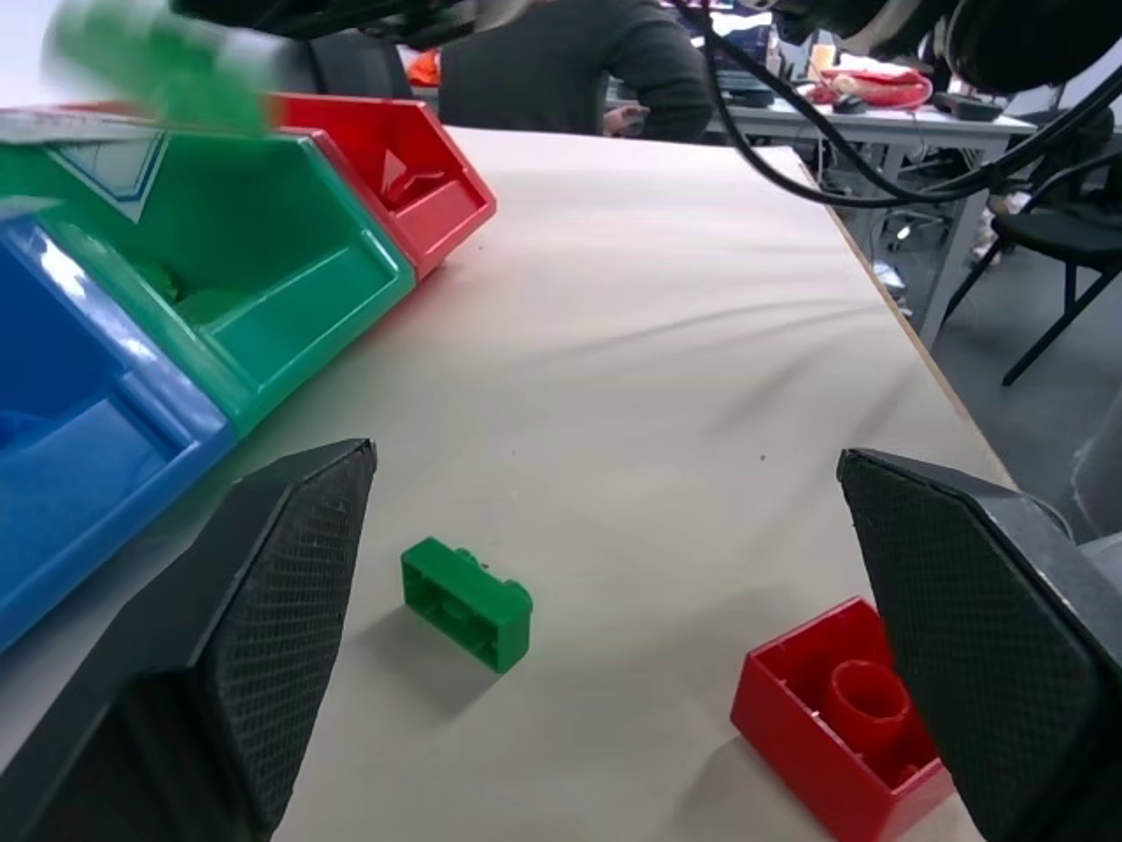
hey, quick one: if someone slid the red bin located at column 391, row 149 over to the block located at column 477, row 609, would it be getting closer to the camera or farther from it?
closer
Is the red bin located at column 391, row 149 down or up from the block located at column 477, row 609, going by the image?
up
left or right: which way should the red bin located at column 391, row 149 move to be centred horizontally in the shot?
right
